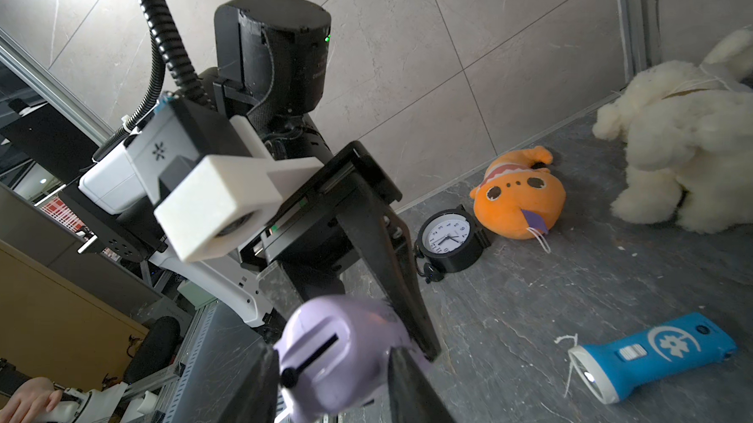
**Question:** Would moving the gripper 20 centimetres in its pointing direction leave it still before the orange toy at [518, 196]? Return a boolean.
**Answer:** true

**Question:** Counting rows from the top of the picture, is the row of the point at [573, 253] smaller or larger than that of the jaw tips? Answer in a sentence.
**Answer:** The row number is smaller for the point at [573, 253].

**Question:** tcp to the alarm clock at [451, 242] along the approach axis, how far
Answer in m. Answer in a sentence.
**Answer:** Ignoring sideways offset, the alarm clock at [451, 242] is ahead of the fingertips along the gripper's axis by 0.342 metres.

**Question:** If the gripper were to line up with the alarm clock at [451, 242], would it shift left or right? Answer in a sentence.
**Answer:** Horizontally, the alarm clock at [451, 242] is offset from the gripper to the right.

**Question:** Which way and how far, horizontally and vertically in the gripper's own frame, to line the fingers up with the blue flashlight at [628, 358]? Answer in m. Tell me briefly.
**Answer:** Go 0.275 metres right and 0.160 metres down.

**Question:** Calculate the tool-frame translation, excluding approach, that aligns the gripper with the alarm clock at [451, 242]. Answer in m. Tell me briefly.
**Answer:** Move 0.194 metres right and 0.196 metres down.

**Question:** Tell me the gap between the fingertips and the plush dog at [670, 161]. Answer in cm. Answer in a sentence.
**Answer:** The distance separating the plush dog at [670, 161] from the fingertips is 42.9 centimetres.

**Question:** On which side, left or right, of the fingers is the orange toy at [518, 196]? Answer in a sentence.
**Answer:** Relative to the gripper, the orange toy at [518, 196] is on the right.

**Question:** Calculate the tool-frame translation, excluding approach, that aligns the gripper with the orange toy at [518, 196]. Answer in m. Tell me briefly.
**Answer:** The gripper should go 0.255 metres right and 0.092 metres down.

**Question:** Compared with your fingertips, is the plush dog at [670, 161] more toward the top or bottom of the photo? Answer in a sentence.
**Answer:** The plush dog at [670, 161] is nearer the top of the photo than the fingertips.

